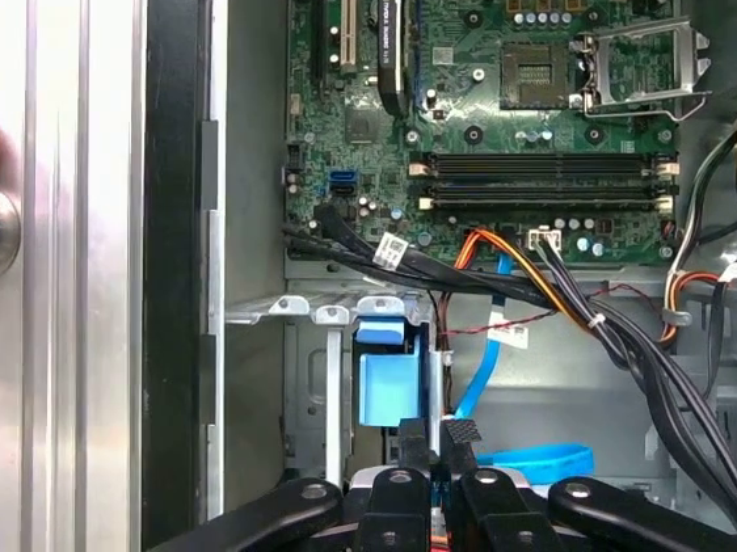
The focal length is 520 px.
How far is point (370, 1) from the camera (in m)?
0.332
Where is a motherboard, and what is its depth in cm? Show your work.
Location: (510, 80)
Edges: (290, 94), (662, 94)
Span in the image = 662 - 290 = 372 px
Physical span ≈ 22.7 cm
Distance = focal length · physical span / span in the image = 520 · 22.7 / 372 = 31.7 cm
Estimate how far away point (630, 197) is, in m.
0.310
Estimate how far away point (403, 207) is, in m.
0.330
